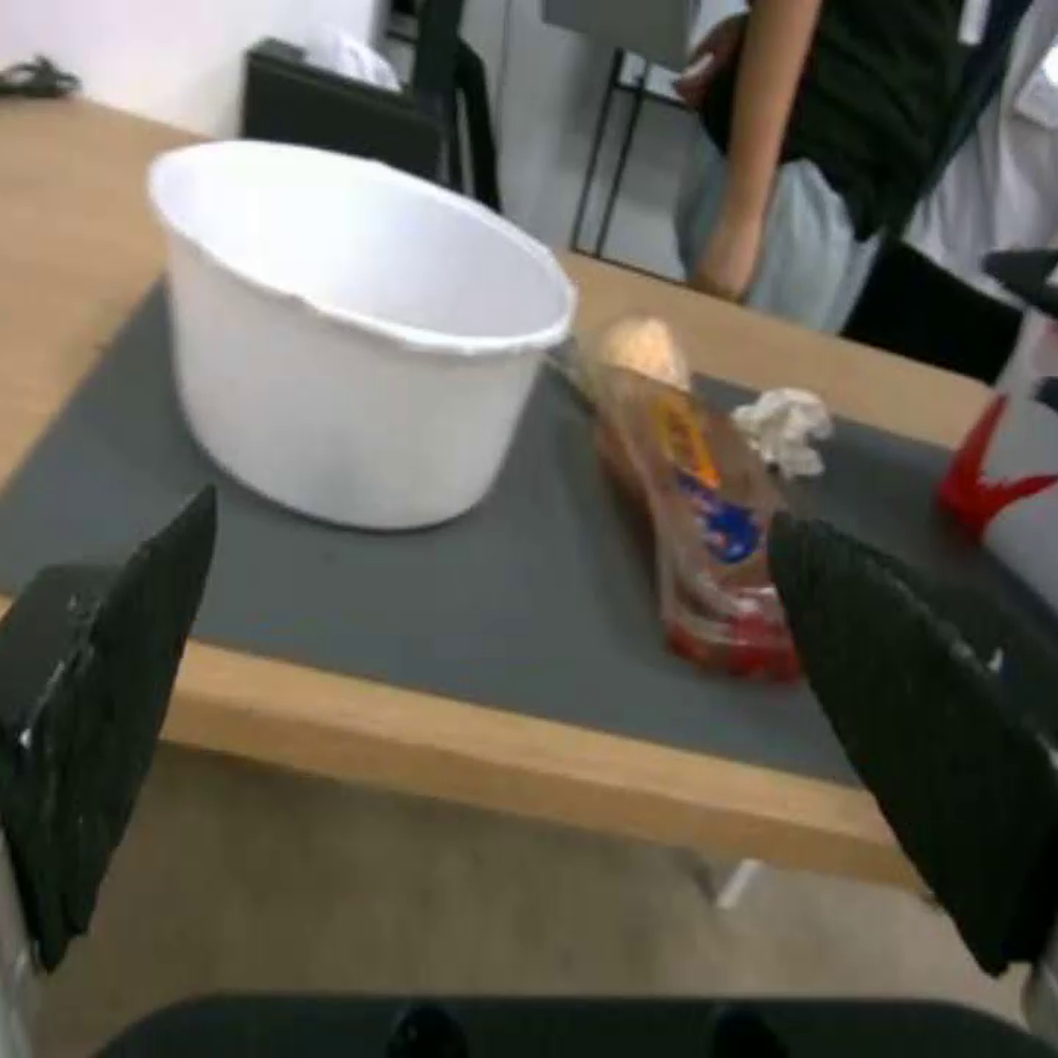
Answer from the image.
Edge to edge, how wide is the white bowl? Tell me briefly. Approximately 17.6cm.
What's the distance to the white bowl from the camera position? Tell me briefly. It's roughly 29.4cm from the lens.
